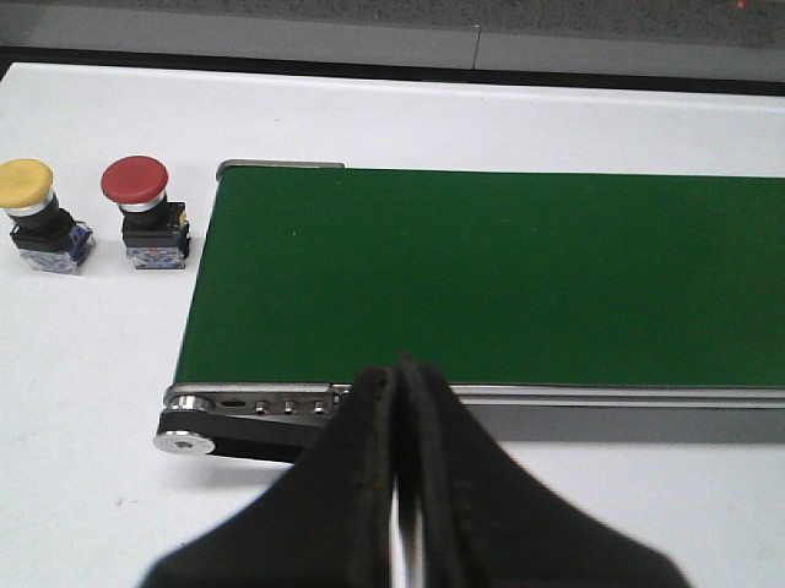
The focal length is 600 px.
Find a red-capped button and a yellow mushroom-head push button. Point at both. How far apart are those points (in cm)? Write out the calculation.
Red-capped button: pixel (135, 178), depth: about 36.4 cm
Yellow mushroom-head push button: pixel (53, 241), depth: about 38.6 cm
Offset in the image plane: about 7.2 cm
Depth offset = 38.6 - 36.4 = 2.2 cm
Straight-line distance = sqrt(offset in the image plane^2 + depth offset^2) = sqrt(7.2^2 + 2.2^2) = 7.5 cm
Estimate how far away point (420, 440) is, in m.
0.092
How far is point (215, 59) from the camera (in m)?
0.547
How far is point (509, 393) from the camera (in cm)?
30.0
